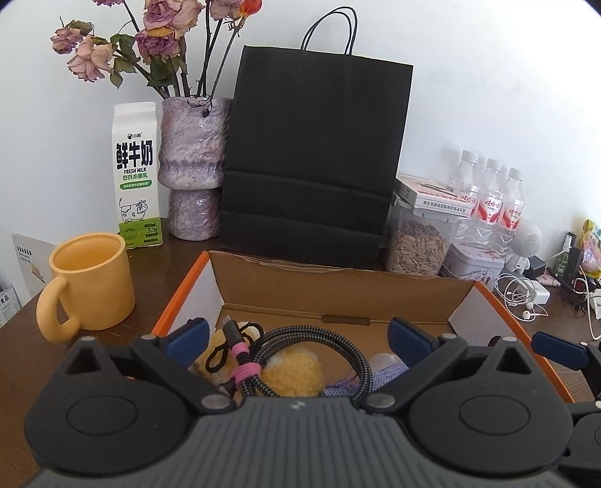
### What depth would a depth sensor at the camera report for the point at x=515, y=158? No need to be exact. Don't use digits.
seventeen inches

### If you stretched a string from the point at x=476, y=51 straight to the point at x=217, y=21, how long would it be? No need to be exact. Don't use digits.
nineteen inches

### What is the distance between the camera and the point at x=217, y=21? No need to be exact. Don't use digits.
thirteen inches

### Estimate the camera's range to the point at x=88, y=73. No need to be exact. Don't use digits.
ten inches

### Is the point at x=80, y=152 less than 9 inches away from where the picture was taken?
no

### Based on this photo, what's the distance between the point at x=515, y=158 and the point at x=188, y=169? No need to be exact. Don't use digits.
twenty-five inches

